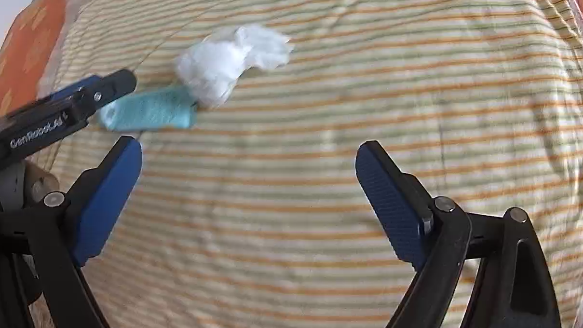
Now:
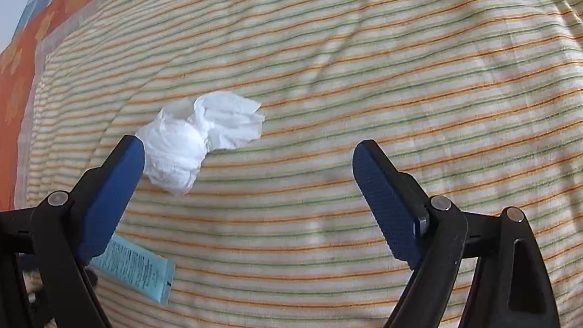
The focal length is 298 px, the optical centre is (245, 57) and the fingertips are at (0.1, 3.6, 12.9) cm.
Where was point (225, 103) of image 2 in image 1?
[262, 34]
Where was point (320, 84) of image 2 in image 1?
[338, 27]
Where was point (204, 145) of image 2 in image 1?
[243, 62]
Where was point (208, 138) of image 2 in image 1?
[246, 57]
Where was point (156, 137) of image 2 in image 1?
[203, 52]
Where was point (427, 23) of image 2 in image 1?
out of view
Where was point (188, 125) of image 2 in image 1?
[231, 45]
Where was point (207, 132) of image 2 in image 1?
[246, 53]
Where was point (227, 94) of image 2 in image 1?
[263, 28]
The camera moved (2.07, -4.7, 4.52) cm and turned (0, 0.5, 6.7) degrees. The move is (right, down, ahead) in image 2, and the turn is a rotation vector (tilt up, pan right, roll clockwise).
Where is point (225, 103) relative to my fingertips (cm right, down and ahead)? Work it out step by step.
Match in image 1: (262, 34)
Lens distortion: small
Without the rotation = (262, 34) rotated by (0, -0.5, -6.7) degrees = (257, 32)
Disparity in y = 32 - 103 = -71 px
Pixels from centre = 32 - 57 = -25 px
Depth = (focal length × move down - pixels from centre × move ahead) / disparity = (298 × (-4.7) - (-25) × 4.52) / (-71) = (-1400.6 - (-113)) / (-71) = -1287.6 / (-71) = 18.1 cm
Right of the camera = (x - centre x) × depth / focal length = (225 - 245) × 18.1 / 298 = -1.2 cm
Down from the camera = (y - centre y) × depth / focal length = (103 - 57) × 18.1 / 298 = 2.8 cm
From the fingertips = (right, down, depth) - fingertips = (-1.2, 2.8, 18.1) - (0.1, 3.6, 12.9) = (-1.3, -0.8, 5.2) cm
Would the fingertips close on that exact spot? no
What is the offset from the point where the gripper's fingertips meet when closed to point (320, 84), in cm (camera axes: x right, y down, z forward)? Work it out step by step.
Match in image 1: (338, 27)
Lens distortion: small
Without the rotation = (338, 27) rotated by (0, -0.5, -6.7) degrees = (331, 17)
Disparity in y = 17 - 84 = -67 px
Pixels from centre = 17 - 57 = -40 px
Depth = (focal length × move down - pixels from centre × move ahead) / disparity = (298 × (-4.7) - (-40) × 4.52) / (-67) = (-1400.6 - (-180.8)) / (-67) = -1219.8 / (-67) = 18.2 cm
Right of the camera = (x - centre x) × depth / focal length = (320 - 245) × 18.2 / 298 = 4.6 cm
Down from the camera = (y - centre y) × depth / focal length = (84 - 57) × 18.2 / 298 = 1.6 cm
From the fingertips = (right, down, depth) - fingertips = (4.6, 1.6, 18.2) - (0.1, 3.6, 12.9) = (4.5, -2.0, 5.3) cm
Would the fingertips close on that exact spot? no
